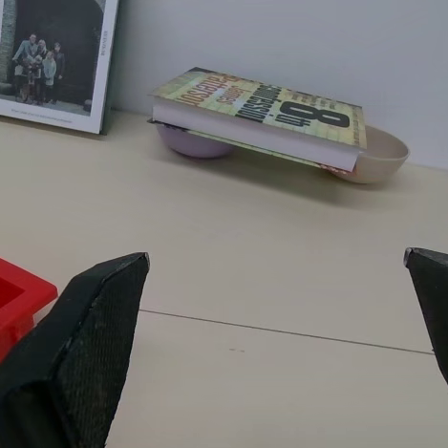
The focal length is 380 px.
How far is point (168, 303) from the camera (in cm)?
29.6
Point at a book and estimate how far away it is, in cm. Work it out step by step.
Location: (315, 129)
Edge pixels: (154, 90), (365, 142)
Size in pixels = sqrt((365 - 154)^2 + (142 - 90)^2) = 217 px
Real size: about 26.5 cm
Distance = focal length * real size / size in pixels = 380 * 26.5 / 217 = 46.4 cm
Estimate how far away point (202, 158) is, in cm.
52.0
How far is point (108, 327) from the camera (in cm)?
7.5
